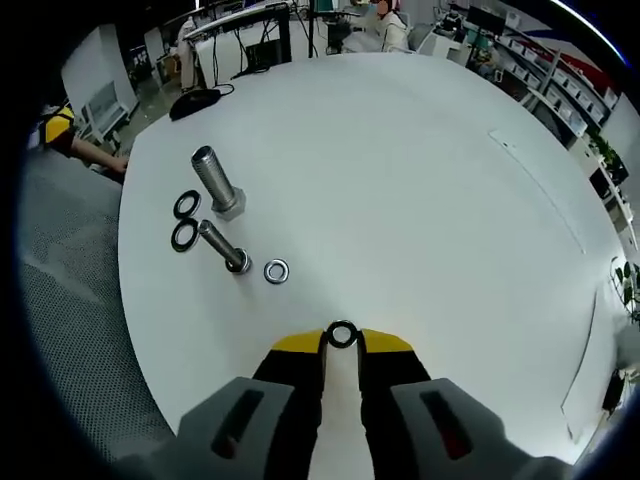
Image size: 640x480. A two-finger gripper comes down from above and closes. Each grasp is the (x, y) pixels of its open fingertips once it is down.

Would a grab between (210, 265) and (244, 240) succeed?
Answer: Yes

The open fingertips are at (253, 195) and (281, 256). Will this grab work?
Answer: No

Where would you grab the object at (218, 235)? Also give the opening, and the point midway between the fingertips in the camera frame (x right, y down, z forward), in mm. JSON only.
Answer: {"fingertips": [[209, 265], [240, 231]], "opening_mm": 32, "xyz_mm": [-73, 5, 127]}

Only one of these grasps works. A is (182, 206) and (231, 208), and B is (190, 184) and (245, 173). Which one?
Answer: B

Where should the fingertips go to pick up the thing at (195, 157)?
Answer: [[190, 187], [244, 172]]

